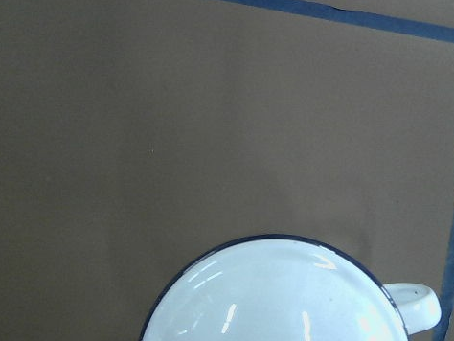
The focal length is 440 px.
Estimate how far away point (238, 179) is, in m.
0.280
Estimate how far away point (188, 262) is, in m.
0.278
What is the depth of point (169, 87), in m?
0.282
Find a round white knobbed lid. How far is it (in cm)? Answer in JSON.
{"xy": [274, 329], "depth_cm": 16.9}
